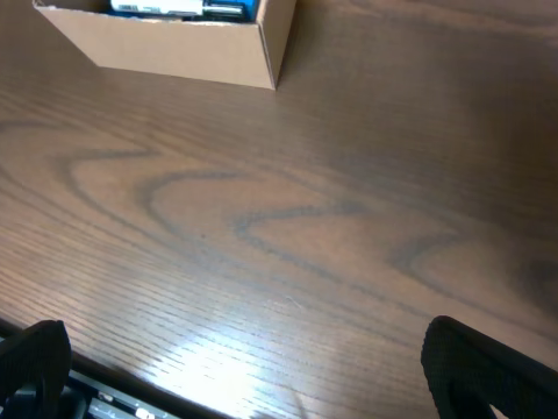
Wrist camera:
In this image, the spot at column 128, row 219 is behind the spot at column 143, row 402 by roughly 0.045 meters.
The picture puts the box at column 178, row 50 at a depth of 0.310 meters.
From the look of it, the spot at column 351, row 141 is 0.340 meters from the camera.
